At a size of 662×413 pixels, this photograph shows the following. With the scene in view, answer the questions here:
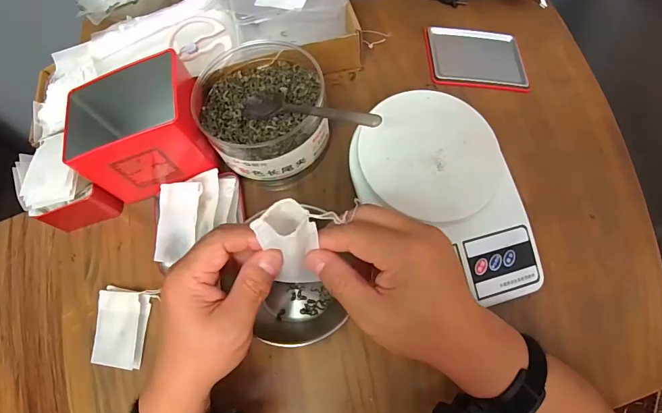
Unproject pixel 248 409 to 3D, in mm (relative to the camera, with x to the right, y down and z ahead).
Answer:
(-76, 189, 351)

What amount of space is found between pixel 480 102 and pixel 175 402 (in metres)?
0.420

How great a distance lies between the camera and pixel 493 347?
0.260 meters

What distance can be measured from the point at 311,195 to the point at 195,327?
19.9 cm

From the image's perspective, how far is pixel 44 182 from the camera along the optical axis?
332 mm

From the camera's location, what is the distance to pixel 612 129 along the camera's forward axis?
16.60 inches

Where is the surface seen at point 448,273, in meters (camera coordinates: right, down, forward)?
(0.076, 0.041, 0.259)

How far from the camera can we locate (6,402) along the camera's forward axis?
997 mm

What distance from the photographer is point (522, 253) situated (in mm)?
364

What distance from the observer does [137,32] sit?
42.4 cm

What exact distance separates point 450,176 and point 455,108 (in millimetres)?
72

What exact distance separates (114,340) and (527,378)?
379 mm

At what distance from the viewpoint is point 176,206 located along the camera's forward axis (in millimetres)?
382

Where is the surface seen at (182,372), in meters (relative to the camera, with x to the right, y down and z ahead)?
(-0.101, 0.112, 0.256)

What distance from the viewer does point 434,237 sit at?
10.46 inches

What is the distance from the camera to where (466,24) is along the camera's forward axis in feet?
1.561
